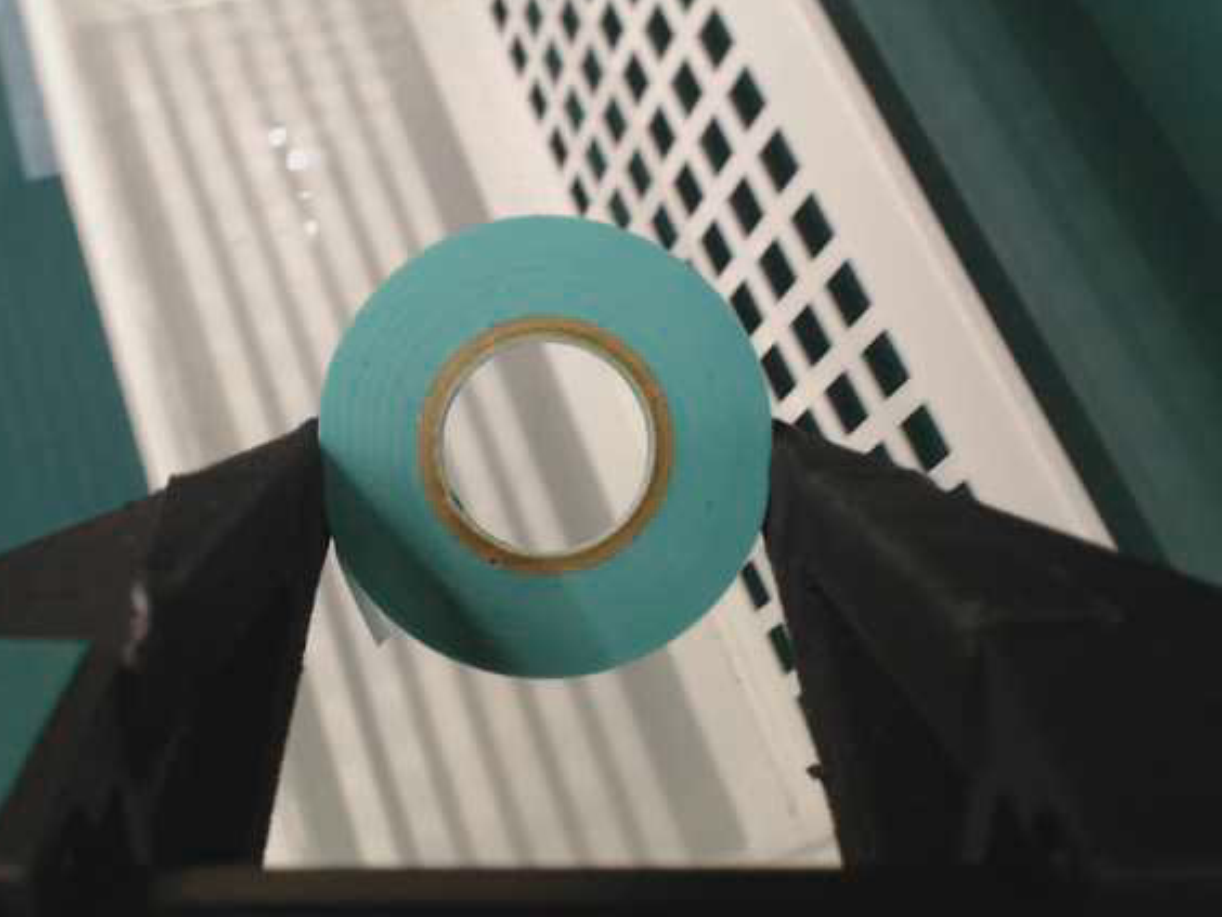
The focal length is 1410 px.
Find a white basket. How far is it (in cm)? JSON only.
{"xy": [280, 115], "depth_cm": 38.5}
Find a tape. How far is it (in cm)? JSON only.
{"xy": [560, 278], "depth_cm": 15.8}
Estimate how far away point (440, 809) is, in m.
0.310
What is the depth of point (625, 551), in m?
0.158
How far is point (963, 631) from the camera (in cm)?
9.7
